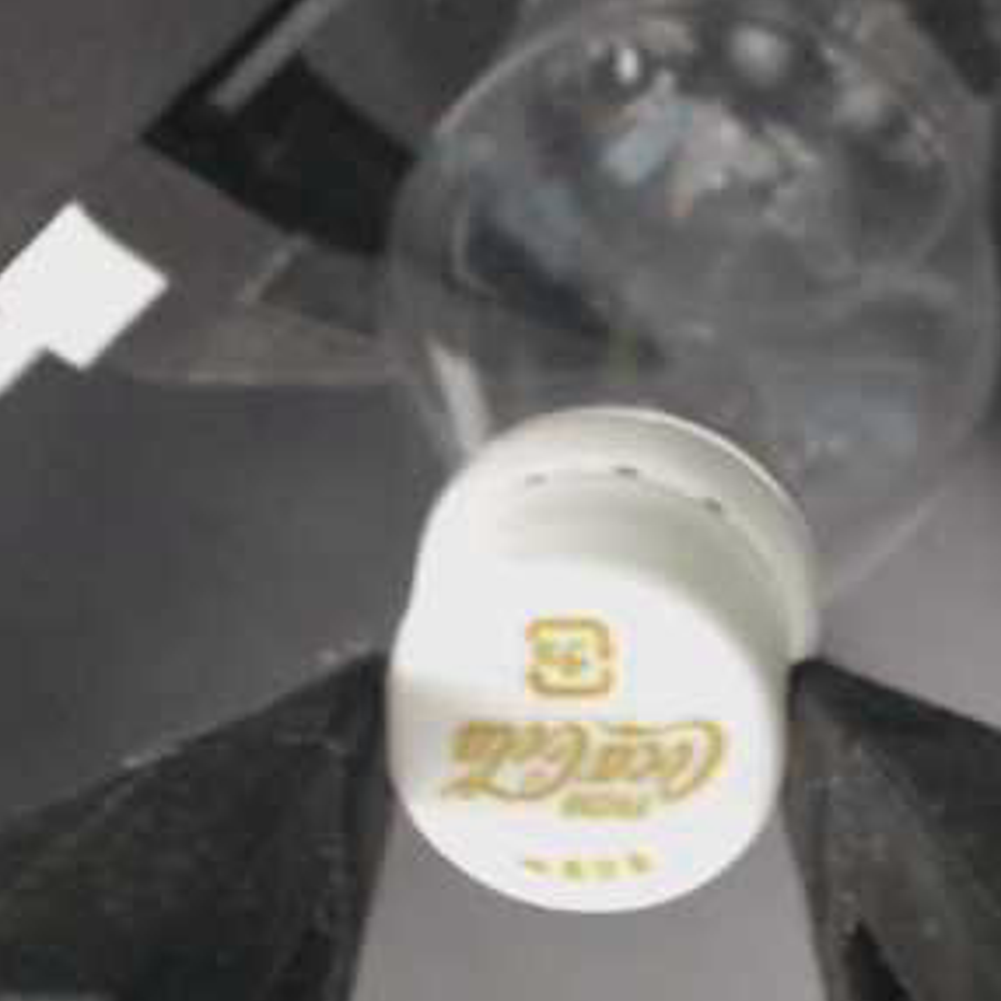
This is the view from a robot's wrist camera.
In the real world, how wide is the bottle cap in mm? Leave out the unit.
26

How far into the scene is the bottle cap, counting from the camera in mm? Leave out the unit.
153

